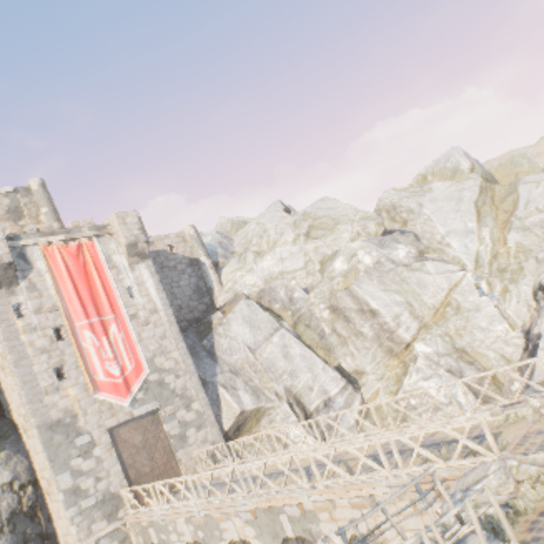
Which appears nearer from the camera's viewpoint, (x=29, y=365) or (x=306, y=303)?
(x=29, y=365)

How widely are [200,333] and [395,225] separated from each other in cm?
1532

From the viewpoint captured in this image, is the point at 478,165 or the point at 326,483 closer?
the point at 326,483

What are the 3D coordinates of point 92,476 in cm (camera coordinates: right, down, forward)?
(-815, 930, 2356)

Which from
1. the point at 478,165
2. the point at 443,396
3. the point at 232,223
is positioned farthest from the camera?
the point at 232,223

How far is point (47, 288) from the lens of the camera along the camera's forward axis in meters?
25.7

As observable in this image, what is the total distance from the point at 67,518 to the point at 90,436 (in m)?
3.52

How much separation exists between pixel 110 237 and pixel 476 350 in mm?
21301

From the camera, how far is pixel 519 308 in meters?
29.5

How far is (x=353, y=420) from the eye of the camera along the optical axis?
3074 centimetres

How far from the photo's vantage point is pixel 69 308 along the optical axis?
2585 centimetres

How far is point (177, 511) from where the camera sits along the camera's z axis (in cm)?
2052

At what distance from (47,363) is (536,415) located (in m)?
20.1

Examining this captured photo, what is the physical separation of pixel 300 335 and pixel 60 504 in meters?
17.2

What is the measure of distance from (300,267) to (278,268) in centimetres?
150

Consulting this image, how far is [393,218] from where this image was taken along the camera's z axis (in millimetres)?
37512

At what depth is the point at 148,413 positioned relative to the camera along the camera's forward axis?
26.8 meters

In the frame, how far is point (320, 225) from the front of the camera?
4026 cm

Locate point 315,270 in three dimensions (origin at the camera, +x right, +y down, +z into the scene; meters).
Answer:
(2.94, -0.04, 36.72)

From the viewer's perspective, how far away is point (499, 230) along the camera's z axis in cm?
3343

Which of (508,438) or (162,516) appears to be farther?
(162,516)

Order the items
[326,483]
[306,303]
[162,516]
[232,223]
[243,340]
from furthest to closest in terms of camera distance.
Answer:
[232,223] → [306,303] → [243,340] → [162,516] → [326,483]

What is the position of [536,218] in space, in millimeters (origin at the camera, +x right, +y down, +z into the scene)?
(16070, -3164, 32874)
